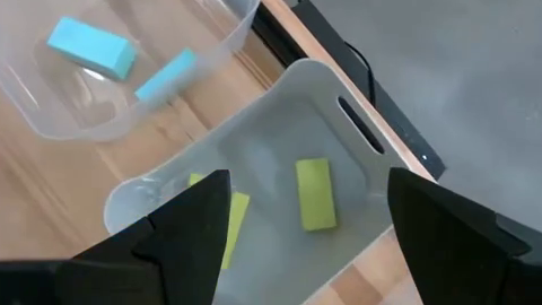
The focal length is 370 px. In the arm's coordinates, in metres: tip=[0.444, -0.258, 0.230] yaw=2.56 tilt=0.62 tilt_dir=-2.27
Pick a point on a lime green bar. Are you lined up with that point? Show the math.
Lime green bar: pixel (241, 199)
Where the gripper would land if it went straight down: (268, 204)
Error right in the image ≈ -0.024 m
Error up in the image ≈ 0.003 m
Image right, in the arm's axes = (cos(yaw), sin(yaw)) = (cos(2.56), sin(2.56)) = (-0.836, 0.549)
Image up, in the arm's axes = (-sin(yaw), cos(yaw)) = (-0.549, -0.836)
Move = error right · image right + error up · image up = -0.024 · (-0.836, 0.549) + 0.003 · (-0.549, -0.836) = (0.018, -0.016) m
New position = tip + move = (0.444, -0.258) + (0.018, -0.016) = (0.462, -0.274) m
Length of the move = √(0.018² + (-0.016)²) = 0.024 m
Lined up (within 0.02 m)? 0.024 ≥ 0.02, so no
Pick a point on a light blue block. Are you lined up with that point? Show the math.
Light blue block: pixel (89, 45)
Where the gripper would land if it went straight down: (268, 204)
Error right in the image ≈ -0.157 m
Error up in the image ≈ 0.130 m
Image right, in the arm's axes = (cos(yaw), sin(yaw)) = (cos(2.56), sin(2.56)) = (-0.836, 0.549)
Image up, in the arm's axes = (-sin(yaw), cos(yaw)) = (-0.549, -0.836)
Move = error right · image right + error up · image up = -0.157 · (-0.836, 0.549) + 0.130 · (-0.549, -0.836) = (0.060, -0.195) m
New position = tip + move = (0.444, -0.258) + (0.060, -0.195) = (0.504, -0.453) m
Length of the move = √(0.060² + (-0.195)²) = 0.204 m
Lined up (within 0.02 m)? 0.204 ≥ 0.02, so no
